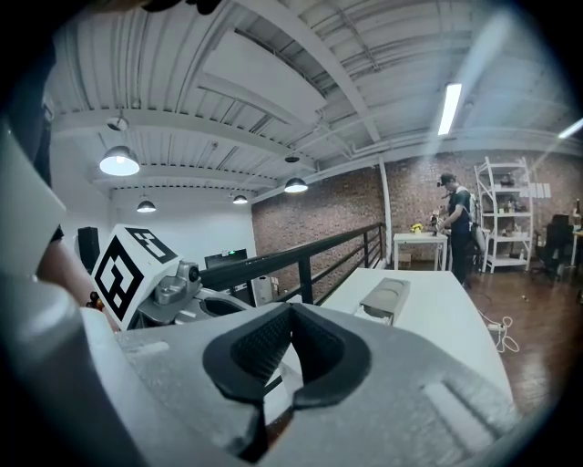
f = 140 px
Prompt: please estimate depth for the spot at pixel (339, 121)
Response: Approx. 2106 mm.

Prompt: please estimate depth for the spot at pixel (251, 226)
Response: Approx. 6115 mm.

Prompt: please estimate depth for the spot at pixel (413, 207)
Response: Approx. 2440 mm.

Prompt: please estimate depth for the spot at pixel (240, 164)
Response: Approx. 3466 mm.

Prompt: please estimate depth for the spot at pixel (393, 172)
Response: Approx. 2633 mm.

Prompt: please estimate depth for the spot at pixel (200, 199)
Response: Approx. 4521 mm.

